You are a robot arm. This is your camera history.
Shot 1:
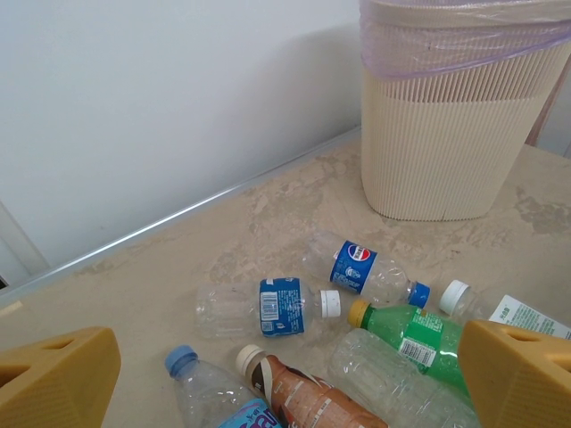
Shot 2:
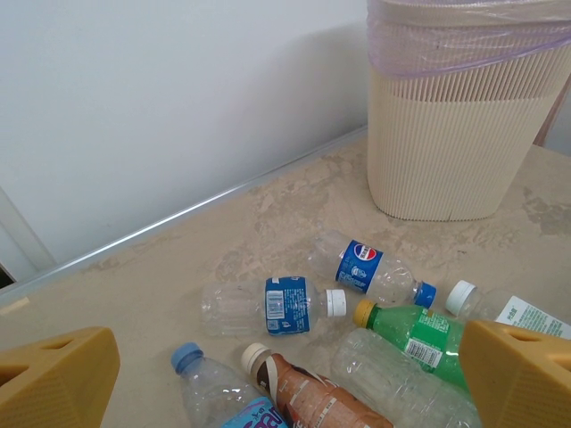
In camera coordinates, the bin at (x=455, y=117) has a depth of 41.5 centimeters.
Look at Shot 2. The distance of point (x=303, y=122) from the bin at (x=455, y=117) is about 39.7 centimeters.
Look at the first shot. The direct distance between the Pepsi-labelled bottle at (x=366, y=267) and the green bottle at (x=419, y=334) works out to 9.9 centimeters.
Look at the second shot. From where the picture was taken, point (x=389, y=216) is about 55.6 centimeters away.
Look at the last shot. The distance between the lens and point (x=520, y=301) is 37.1 centimeters.
